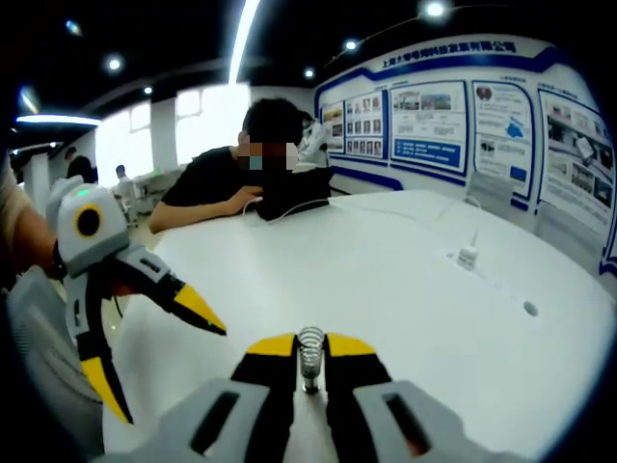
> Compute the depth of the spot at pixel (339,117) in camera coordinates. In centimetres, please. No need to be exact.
332
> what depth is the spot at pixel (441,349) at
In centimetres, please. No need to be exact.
16
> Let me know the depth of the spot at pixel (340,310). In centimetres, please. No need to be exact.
24
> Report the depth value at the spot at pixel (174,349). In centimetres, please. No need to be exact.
17
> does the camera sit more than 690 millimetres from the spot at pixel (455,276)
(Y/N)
N
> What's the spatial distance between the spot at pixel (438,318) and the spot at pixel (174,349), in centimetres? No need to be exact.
32
